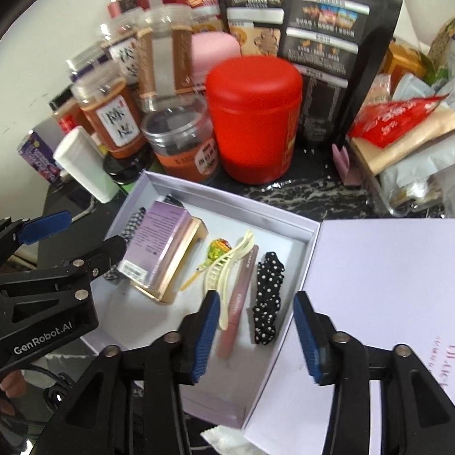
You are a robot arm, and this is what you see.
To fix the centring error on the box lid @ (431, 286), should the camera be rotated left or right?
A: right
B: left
A: right

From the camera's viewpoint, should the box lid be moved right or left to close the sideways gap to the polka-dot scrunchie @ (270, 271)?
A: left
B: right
A: left

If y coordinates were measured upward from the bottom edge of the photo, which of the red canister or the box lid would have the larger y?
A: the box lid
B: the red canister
B: the red canister

